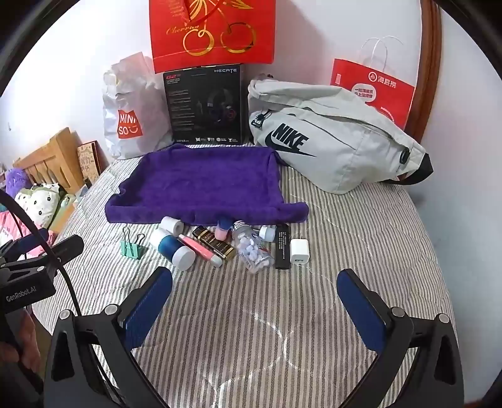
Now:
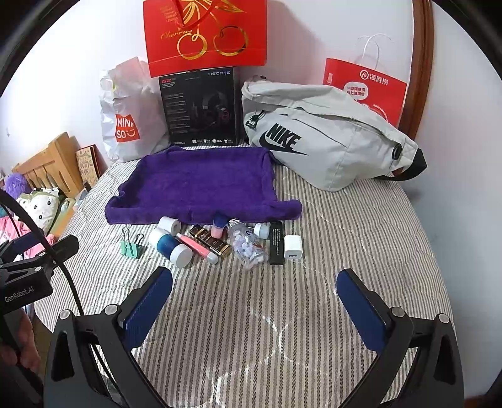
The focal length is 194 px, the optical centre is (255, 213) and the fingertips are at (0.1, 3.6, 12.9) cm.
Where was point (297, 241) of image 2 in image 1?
[304, 245]
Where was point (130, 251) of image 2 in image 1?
[130, 251]
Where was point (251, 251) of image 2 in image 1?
[256, 255]
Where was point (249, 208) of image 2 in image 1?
[255, 210]
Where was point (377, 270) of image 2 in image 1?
[383, 275]
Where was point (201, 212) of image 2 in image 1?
[204, 213]
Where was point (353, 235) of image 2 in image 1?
[359, 240]
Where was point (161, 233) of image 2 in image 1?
[163, 234]
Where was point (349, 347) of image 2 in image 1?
[354, 354]
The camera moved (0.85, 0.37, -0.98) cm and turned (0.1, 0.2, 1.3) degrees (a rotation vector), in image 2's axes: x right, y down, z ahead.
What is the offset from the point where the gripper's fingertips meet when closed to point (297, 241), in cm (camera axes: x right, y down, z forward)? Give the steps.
Same point in image 1: (304, 245)
Lens distortion: small
Without the rotation = (304, 245) rotated by (-0.1, -0.2, -1.3) degrees = (304, 244)
Parallax in x = 304 - 297 = 7 px, too small to triangulate
Depth ~ 28.4 cm
Right of the camera ~ 6.3 cm
Down from the camera ~ 4.2 cm
From the fingertips = (right, down, depth) - fingertips = (6.3, 4.2, 28.4) - (0.1, 3.6, 12.9) = (6.2, 0.6, 15.5) cm
If I closed now, would that point be between the fingertips? no
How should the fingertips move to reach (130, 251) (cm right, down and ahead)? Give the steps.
Same point in image 1: (130, 251)
Lens distortion: too large to triangulate
Depth ~ 28.2 cm
Right of the camera ~ -21.7 cm
Down from the camera ~ 6.6 cm
From the fingertips = (right, down, depth) - fingertips = (-21.7, 6.6, 28.2) - (0.1, 3.6, 12.9) = (-21.8, 3.0, 15.3) cm
If I closed now, would that point be between the fingertips? no
